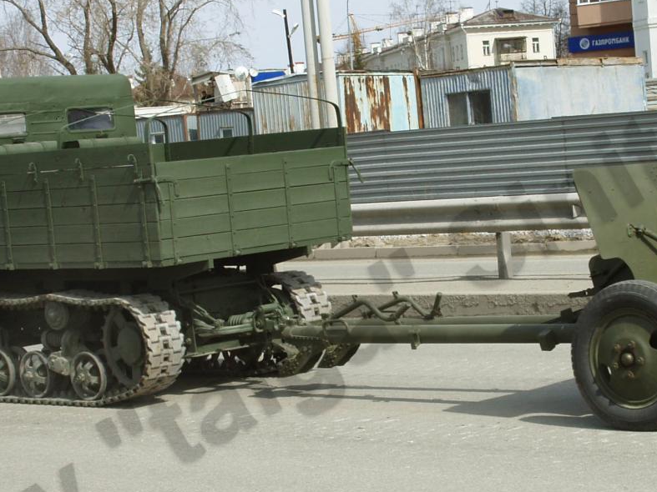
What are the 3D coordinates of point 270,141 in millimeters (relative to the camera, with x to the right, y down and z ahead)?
(-403, -732, 10800)

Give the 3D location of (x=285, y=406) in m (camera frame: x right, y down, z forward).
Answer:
(-0.28, 1.07, 10.26)

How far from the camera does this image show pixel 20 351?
453 inches

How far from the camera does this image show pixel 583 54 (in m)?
77.2

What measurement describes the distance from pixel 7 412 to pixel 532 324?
4184 mm

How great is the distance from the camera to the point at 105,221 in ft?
33.9

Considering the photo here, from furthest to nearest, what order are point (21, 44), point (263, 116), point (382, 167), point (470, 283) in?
point (21, 44) → point (263, 116) → point (382, 167) → point (470, 283)

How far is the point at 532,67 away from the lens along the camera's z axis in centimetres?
4578

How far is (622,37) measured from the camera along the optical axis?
252ft

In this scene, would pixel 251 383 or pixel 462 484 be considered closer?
pixel 462 484

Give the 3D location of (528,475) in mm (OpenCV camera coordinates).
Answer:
(1000, 1151, 7595)

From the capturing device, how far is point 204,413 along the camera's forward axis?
10.3 m

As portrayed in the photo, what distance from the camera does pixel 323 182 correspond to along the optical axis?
1087 centimetres

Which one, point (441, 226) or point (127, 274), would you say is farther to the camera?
point (441, 226)

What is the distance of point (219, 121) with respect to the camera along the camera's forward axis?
4491 centimetres

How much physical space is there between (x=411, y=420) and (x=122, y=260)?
229cm

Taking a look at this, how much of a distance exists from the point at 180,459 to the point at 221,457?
0.24 metres

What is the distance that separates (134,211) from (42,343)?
2.05 metres

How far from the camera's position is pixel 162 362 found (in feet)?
33.9

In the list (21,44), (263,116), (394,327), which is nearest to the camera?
(394,327)

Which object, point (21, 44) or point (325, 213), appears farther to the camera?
point (21, 44)

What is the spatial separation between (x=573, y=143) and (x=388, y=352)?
16.9 m

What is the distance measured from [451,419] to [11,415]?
338cm
